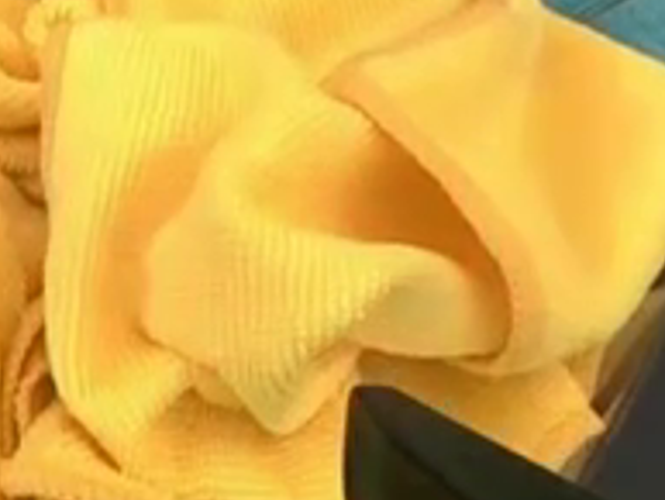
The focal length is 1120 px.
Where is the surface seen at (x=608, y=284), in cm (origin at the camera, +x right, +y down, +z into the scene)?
(4.9, 0.6, 22.7)

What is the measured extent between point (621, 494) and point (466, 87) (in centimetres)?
14.3

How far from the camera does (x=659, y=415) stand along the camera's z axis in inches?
13.05

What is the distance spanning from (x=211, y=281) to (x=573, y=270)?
0.250 ft

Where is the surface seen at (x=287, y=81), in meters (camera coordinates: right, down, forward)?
(-0.008, -0.029, 0.193)

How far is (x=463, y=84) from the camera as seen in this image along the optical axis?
21.5 cm

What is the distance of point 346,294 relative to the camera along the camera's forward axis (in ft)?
0.565

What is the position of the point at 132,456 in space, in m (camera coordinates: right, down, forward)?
(-0.032, 0.033, 0.178)

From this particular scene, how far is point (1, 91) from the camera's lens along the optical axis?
0.690 feet

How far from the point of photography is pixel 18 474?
0.172 m

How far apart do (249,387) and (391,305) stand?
0.027 metres

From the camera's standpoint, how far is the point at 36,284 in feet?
0.627

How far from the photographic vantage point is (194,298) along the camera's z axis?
6.92 inches

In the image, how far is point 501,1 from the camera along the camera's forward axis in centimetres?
23.0

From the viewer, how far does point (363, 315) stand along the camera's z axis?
17.8 centimetres

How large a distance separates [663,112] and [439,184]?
84mm
